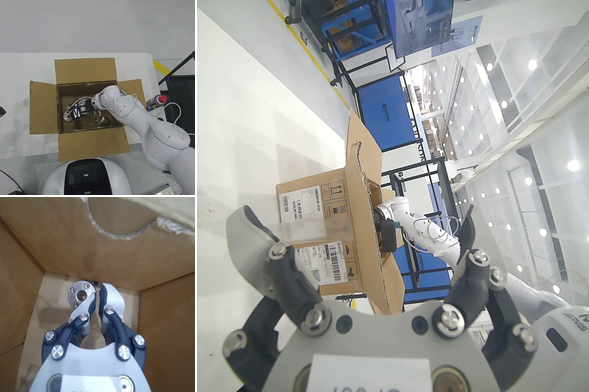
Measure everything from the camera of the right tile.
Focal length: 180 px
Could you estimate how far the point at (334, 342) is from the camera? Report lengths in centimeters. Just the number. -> 5.3
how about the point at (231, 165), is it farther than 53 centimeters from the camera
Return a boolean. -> False
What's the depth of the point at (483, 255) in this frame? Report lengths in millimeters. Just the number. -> 82
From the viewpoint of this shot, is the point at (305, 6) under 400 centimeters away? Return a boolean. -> True
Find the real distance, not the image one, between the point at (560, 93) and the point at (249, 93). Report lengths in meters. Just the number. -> 4.327
